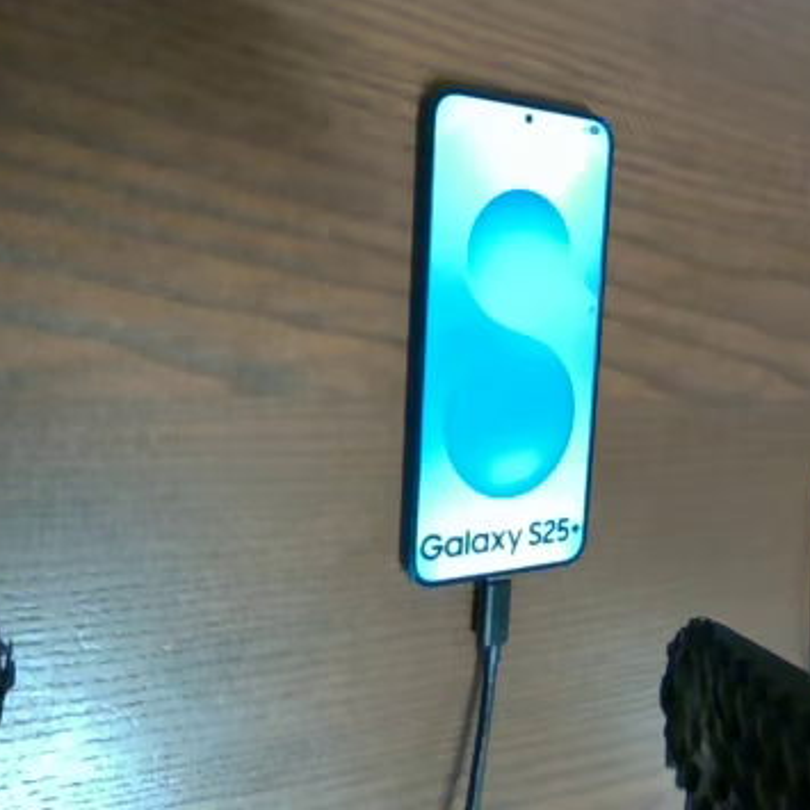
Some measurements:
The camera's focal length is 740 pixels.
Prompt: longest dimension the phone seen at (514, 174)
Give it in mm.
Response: At its longest, the phone seen at (514, 174) measures roughly 158 mm.

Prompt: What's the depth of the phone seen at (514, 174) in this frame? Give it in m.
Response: From the viewpoint of this photo, the phone seen at (514, 174) is 0.239 m away.

